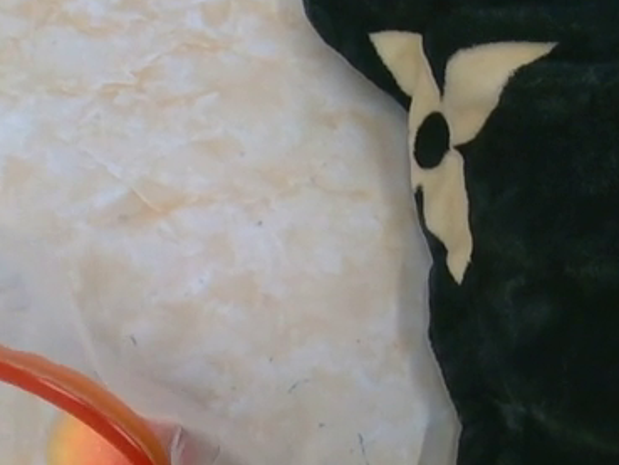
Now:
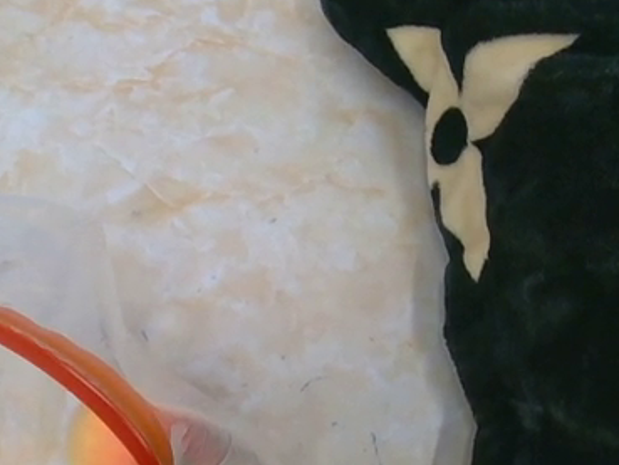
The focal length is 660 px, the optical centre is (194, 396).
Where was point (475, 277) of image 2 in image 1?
[458, 280]
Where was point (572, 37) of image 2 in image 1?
[550, 45]
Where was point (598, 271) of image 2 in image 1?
[577, 275]
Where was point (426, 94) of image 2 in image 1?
[409, 98]
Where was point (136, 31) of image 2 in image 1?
[121, 34]
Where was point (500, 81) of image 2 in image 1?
[481, 87]
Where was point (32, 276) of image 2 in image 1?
[20, 281]
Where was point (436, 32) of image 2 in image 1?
[418, 38]
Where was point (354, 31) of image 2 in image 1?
[338, 35]
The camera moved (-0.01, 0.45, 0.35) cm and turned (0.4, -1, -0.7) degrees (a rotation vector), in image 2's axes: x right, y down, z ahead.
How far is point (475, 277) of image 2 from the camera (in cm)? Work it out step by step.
Match in image 1: (458, 280)
Lens distortion: small
With the camera's turn undone = (458, 280) rotated by (-0.4, 1, 0.7) degrees = (473, 287)
Disparity in y = 287 − 277 = 10 px
Pixels from centre = 287 − 396 = -109 px
Depth = (focal length × move down − pixels from centre × move ahead) ÷ disparity = (660 × 0.45 − (-109) × 0.35) ÷ 10 = (297 − (-38.15)) ÷ 10 = 335.15 ÷ 10 = 33.5 cm
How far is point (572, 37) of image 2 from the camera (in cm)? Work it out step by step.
Match in image 1: (550, 45)
Lens distortion: too large to triangulate
Depth ≈ 27.6 cm
